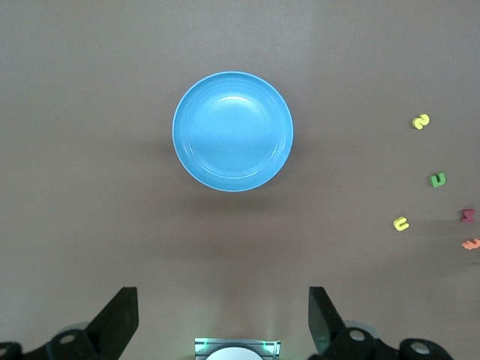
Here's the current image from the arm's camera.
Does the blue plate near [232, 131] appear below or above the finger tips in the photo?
above
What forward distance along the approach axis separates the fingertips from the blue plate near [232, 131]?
~33.9 centimeters
